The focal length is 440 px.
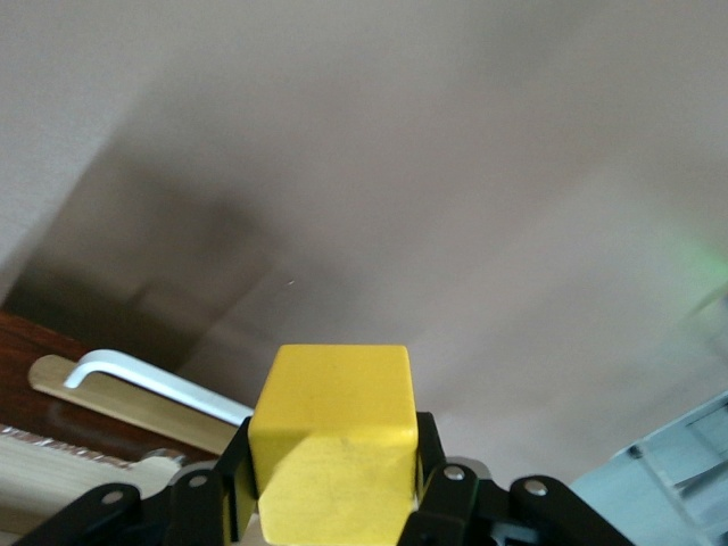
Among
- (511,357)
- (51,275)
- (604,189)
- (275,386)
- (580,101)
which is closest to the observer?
(275,386)

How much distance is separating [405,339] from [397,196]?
0.179 meters

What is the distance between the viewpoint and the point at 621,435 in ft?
2.268

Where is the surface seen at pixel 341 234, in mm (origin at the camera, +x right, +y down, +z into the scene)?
(-23, -38, 415)

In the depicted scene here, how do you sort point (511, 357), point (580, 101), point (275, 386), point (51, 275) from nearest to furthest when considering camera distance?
point (275, 386)
point (580, 101)
point (51, 275)
point (511, 357)

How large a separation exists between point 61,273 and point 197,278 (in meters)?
0.118

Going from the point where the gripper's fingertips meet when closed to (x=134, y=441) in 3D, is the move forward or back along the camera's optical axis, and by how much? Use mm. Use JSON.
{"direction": "forward", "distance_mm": 126}

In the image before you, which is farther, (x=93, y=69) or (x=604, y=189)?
(x=604, y=189)

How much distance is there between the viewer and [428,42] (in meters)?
0.330

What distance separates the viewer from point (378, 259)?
0.437 metres

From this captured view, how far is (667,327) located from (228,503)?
23.83 inches

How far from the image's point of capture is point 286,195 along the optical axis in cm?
38.5

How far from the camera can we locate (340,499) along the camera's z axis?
137 mm

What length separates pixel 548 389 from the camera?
59.6 centimetres

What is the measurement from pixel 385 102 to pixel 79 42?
0.722 ft

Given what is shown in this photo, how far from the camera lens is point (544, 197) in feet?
1.382

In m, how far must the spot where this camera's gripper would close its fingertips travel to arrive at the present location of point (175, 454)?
0.198

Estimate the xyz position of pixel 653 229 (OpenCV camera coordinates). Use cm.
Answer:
(30.3, -4.8, 46.1)

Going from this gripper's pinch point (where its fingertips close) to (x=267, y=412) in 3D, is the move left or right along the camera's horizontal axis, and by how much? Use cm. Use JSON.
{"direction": "left", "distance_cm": 2.0}

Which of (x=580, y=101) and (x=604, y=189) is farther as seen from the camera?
(x=604, y=189)

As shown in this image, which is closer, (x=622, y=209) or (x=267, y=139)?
(x=267, y=139)

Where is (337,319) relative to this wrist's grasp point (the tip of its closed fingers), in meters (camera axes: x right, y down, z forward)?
(-0.021, -0.012, 0.310)

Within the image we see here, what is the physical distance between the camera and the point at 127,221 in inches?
14.89

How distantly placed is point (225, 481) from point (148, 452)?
0.700 ft

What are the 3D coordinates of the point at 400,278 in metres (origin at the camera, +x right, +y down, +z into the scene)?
(0.035, 0.003, 0.454)

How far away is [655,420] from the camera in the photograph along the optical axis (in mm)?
680

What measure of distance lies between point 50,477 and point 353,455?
371mm
